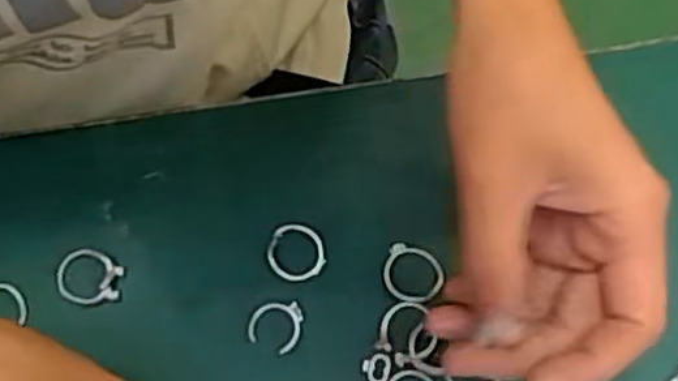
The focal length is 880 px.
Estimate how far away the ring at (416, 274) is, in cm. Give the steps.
Edge pixels: (381, 274), (445, 274)
True size ~ 2.4 cm
Size in the image = 445 - 381 = 64 px
Depth = focal length * true size / size in the image = 880 * 2.4 / 64 = 33.0 cm
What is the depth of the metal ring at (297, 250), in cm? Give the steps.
Edge pixels: (265, 253), (327, 254)
True size ~ 2.4 cm
Size in the image = sqrt((327 - 265)**2 + (254 - 253)**2) = 62 px
Depth = focal length * true size / size in the image = 880 * 2.4 / 62 = 34.1 cm
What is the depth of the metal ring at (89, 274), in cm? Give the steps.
Edge pixels: (54, 276), (124, 276)
True size ~ 2.7 cm
Size in the image = 124 - 54 = 70 px
Depth = focal length * true size / size in the image = 880 * 2.7 / 70 = 33.9 cm
